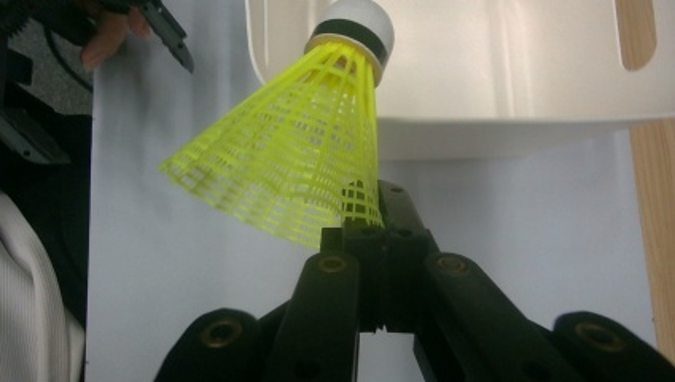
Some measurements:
Operator: For this photo, is the spot at pixel (460, 290) or the bin at (495, 66) closer to the camera?
Robot: spot at pixel (460, 290)
Operator: Which has the larger distance to the camera, the spot at pixel (554, 194) or the spot at pixel (438, 303)?
Robot: spot at pixel (554, 194)
Operator: What is the distance between the spot at pixel (171, 78) and the bin at (495, 66), measured point to point, in mm? Digits only.
Robot: 299
Operator: what depth is the spot at pixel (145, 23) at
Report lengths in mm. Digits only.
Robot: 251
Operator: I'm wondering how far the spot at pixel (212, 301) is from the spot at pixel (438, 303). Report lengths in mm. Digits only.
Robot: 267
